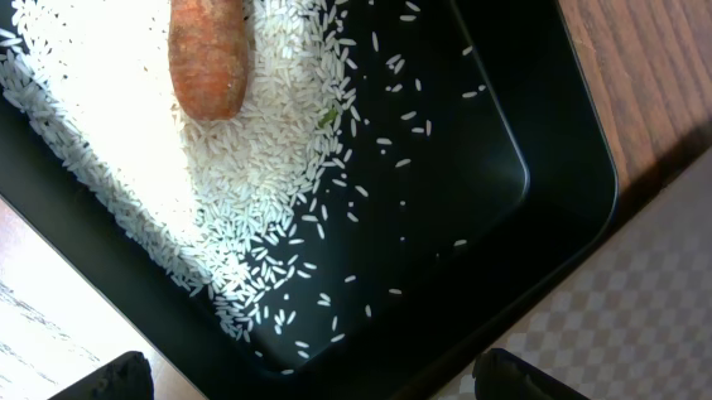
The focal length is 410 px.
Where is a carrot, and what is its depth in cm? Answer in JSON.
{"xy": [208, 51], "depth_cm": 13.1}
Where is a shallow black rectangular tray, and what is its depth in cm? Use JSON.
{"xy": [514, 178], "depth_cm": 20.5}
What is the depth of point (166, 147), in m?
0.161
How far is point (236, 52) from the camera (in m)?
0.135
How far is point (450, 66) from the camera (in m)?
0.182
